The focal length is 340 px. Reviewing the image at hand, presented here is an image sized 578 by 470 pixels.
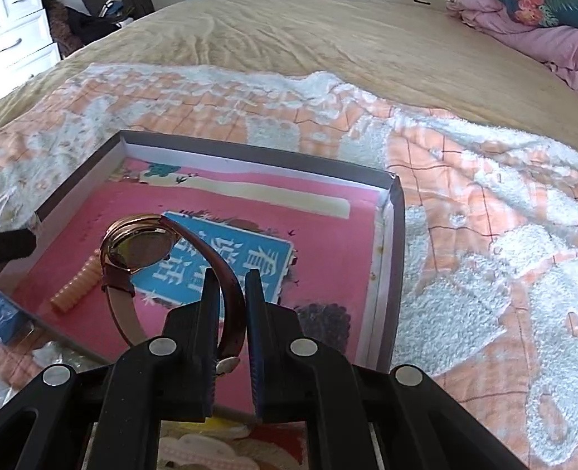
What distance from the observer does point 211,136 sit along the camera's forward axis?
1.318ft

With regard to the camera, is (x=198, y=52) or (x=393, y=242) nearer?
(x=393, y=242)

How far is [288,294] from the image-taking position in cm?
25.7

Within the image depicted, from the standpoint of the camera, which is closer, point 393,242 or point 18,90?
point 393,242

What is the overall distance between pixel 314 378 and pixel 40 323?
211 millimetres

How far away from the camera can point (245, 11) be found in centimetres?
97.9

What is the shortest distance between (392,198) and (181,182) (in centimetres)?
20.8

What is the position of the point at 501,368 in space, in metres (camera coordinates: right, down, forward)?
(0.160, 0.101, 0.203)

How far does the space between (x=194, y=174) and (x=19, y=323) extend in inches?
8.96

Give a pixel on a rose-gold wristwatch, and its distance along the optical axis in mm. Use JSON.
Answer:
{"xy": [137, 250], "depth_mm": 136}

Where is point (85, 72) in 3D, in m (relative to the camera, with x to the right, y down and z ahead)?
(-0.423, -0.339, 0.569)

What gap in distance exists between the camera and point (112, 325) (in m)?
0.225

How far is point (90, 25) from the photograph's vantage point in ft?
4.247

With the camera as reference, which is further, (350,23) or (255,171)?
(350,23)

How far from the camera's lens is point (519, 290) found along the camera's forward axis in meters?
0.255

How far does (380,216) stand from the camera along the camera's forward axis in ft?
1.034

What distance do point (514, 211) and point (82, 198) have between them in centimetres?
44.6

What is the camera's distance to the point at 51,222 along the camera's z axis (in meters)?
0.268
